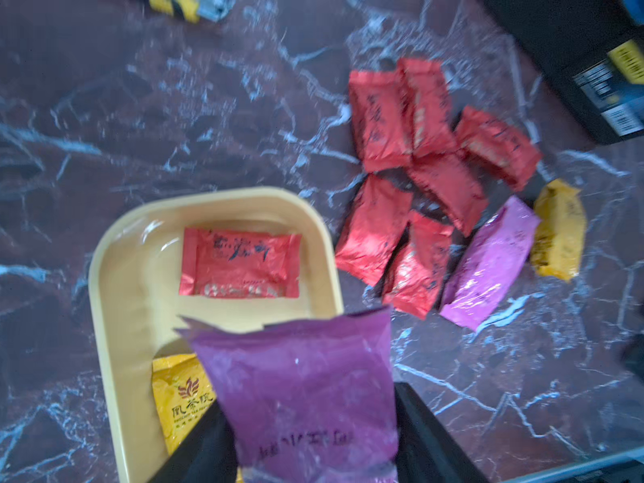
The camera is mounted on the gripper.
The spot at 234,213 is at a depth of 22.8 centimeters.
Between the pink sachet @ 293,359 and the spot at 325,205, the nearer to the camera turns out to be the pink sachet @ 293,359.
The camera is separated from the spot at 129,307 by 19.9 centimeters.
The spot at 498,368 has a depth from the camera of 33.2 centimeters.
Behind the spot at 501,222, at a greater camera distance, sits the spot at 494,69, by 6.0 centimeters.
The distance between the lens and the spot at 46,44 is 22.1 centimeters.
